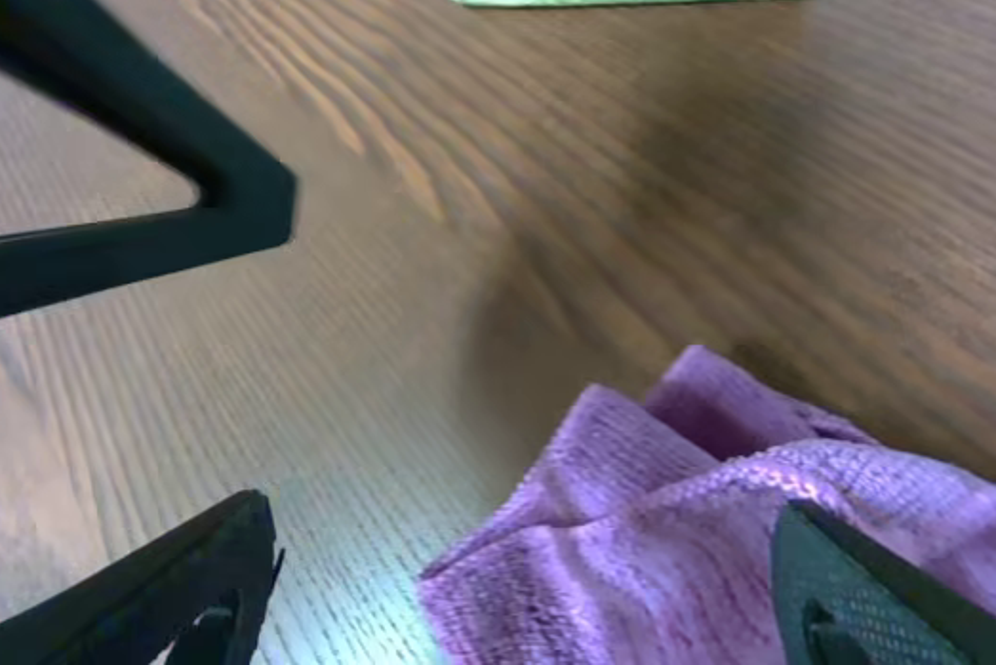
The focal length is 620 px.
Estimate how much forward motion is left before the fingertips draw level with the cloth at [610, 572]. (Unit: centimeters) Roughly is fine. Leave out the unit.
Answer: 3
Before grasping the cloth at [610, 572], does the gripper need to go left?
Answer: No.
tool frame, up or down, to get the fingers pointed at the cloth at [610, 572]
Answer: down
